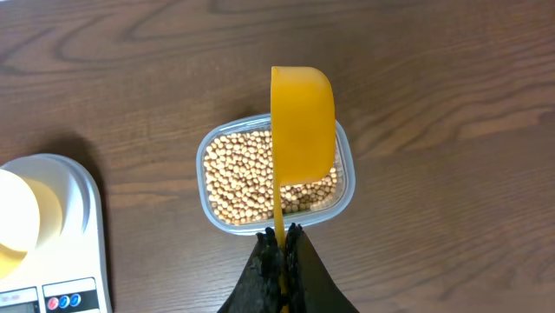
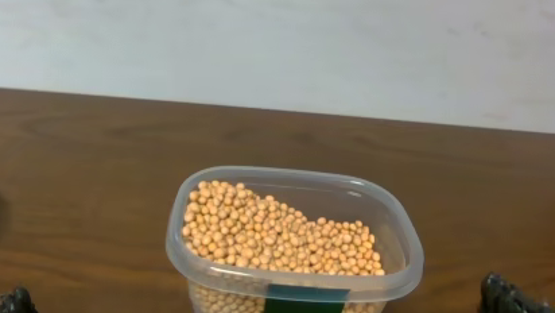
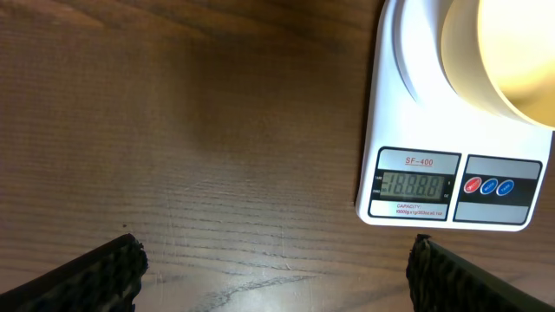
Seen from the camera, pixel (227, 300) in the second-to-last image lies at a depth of 25.8 cm.
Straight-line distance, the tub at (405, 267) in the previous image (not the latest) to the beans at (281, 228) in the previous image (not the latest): 8.1 cm.
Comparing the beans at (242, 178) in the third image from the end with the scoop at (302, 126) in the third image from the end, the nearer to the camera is the scoop.
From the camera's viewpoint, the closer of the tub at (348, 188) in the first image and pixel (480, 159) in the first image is the tub at (348, 188) in the first image.
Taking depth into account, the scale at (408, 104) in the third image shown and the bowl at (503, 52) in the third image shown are 7.0 cm apart.
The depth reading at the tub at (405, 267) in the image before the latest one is 26.3 cm.
